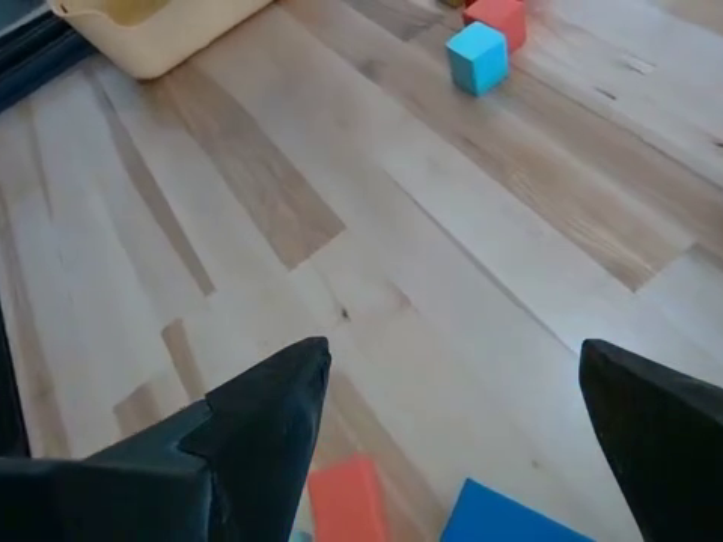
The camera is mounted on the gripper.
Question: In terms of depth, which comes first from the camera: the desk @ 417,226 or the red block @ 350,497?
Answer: the red block

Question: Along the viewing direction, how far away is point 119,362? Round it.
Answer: roughly 32 centimetres

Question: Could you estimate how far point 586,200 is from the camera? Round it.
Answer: roughly 27 centimetres

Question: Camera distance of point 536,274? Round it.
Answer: roughly 26 centimetres

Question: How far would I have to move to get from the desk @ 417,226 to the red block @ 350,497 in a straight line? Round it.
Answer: roughly 16 centimetres

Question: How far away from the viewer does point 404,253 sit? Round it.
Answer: roughly 29 centimetres

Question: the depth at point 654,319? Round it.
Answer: roughly 22 centimetres

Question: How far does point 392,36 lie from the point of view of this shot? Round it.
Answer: roughly 40 centimetres

